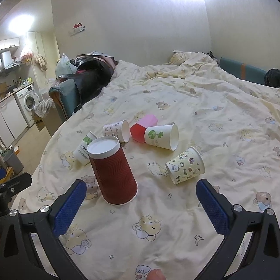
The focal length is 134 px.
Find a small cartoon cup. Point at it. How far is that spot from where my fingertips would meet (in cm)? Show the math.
Where the fingertips would meet: pixel (141, 179), depth ≈ 12.9 cm
Small cartoon cup: pixel (185, 166), depth ≈ 25.9 cm
Forward = object depth - fingertip depth = 25.9 - 12.9 = 13.0 cm
Right of the fingertips ≈ 8.9 cm
Down from the fingertips ≈ 1.3 cm
Total distance = √(forward² + right² + down²) = √(13.0² + 8.9² + 1.3²) = 15.8 cm
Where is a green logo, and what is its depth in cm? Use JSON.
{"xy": [162, 136], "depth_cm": 34.1}
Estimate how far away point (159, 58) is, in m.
1.432
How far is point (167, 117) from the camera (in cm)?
49.9
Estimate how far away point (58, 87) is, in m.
0.530
